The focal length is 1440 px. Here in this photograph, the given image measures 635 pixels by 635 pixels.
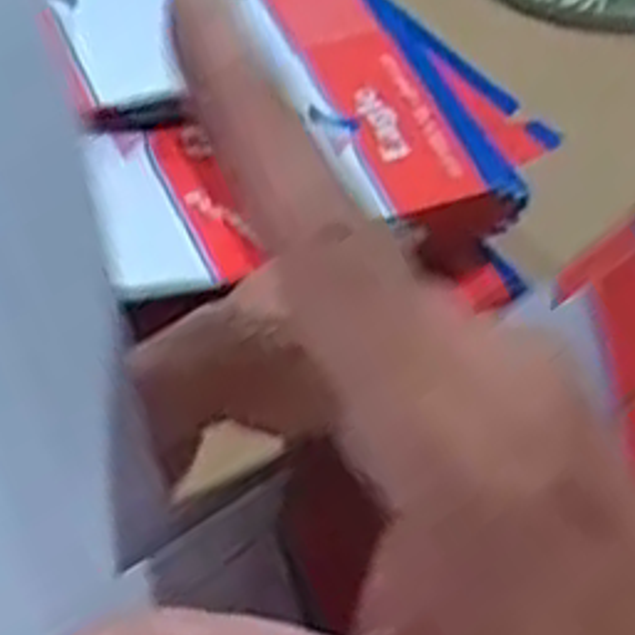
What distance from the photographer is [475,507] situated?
0.659 feet

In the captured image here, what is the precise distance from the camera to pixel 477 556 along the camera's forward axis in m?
0.202

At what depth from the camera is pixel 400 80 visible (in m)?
0.680

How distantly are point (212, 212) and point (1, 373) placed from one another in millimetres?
463

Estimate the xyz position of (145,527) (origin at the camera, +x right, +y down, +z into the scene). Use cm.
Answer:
(-2.7, 3.3, 22.9)

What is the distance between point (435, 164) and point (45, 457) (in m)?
0.464

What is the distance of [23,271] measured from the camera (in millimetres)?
201

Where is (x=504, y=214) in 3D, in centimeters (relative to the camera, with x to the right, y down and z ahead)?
(8.6, -4.7, 66.3)

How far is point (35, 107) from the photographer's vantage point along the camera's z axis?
0.204 metres

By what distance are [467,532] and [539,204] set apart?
28.46 inches

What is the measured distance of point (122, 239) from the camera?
2.111ft

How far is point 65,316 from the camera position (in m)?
0.210

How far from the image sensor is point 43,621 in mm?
206

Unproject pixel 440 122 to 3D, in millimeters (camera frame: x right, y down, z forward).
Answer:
(57, -89, 665)

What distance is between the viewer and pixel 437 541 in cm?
20.3
